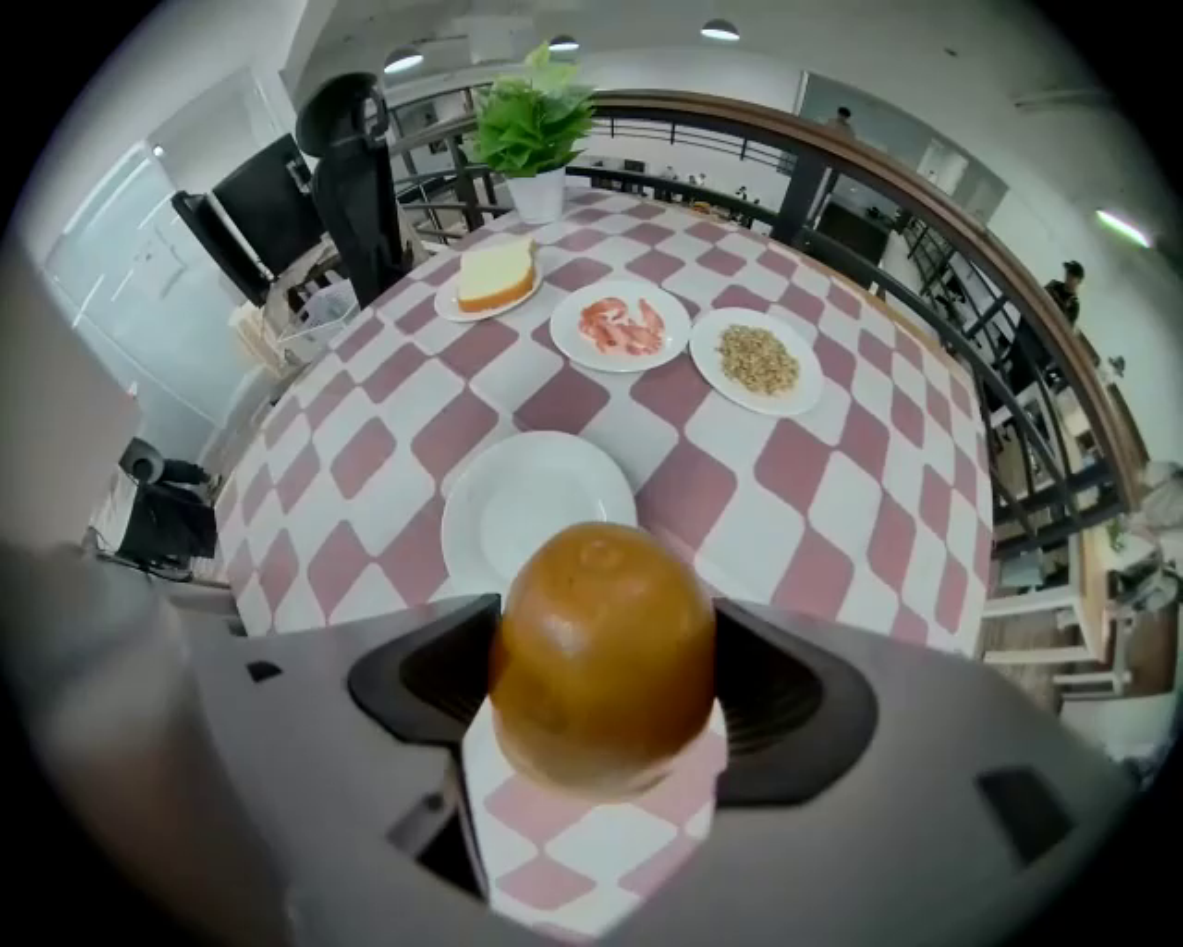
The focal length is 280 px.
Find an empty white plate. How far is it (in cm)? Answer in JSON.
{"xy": [538, 504], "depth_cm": 21.8}
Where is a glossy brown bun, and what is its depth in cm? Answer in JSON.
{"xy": [601, 648], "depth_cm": 5.8}
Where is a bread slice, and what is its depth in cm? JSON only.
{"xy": [494, 278], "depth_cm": 30.0}
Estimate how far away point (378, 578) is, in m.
0.200
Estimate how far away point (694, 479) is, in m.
0.226
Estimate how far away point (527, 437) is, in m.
0.233
